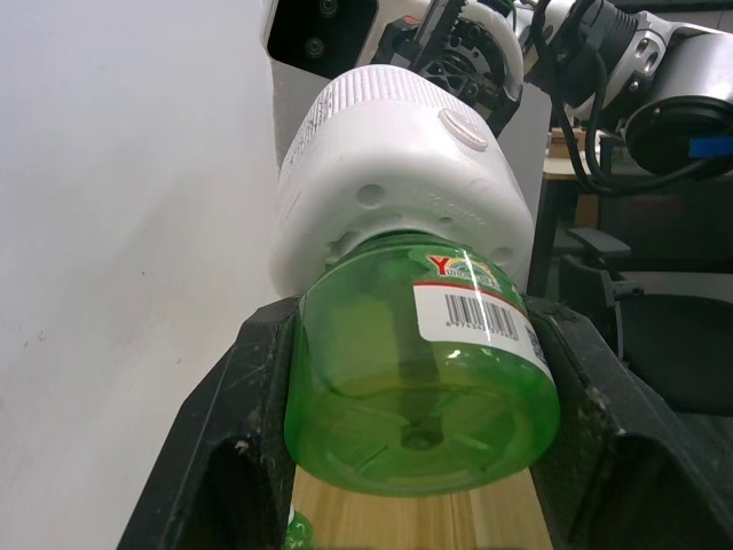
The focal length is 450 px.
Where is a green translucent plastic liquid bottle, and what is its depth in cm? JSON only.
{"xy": [424, 394], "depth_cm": 6.1}
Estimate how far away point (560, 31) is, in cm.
25.2
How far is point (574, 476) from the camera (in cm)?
6.5
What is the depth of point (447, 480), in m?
0.074
